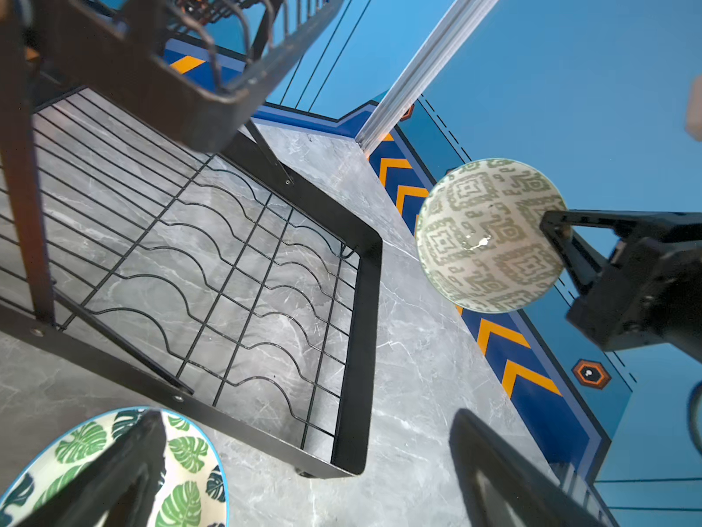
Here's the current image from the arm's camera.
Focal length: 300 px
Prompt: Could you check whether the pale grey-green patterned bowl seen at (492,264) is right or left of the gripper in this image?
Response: right

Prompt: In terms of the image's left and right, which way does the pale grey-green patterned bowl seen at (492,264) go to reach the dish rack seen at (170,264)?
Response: left

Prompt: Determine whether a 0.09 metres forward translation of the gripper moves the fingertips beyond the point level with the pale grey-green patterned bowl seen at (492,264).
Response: no

